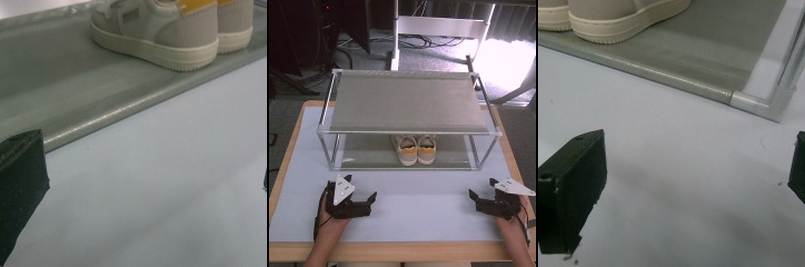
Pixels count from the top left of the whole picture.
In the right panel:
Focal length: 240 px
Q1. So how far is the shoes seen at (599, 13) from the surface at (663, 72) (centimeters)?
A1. 7.7 centimeters

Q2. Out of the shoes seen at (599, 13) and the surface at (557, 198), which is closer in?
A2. the surface at (557, 198)

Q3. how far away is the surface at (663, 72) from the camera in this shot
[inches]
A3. 7.4 inches

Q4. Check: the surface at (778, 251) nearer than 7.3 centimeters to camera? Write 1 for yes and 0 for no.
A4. 0

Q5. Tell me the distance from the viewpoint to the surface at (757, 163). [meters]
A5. 0.141 meters

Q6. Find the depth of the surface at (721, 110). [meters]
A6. 0.170 meters

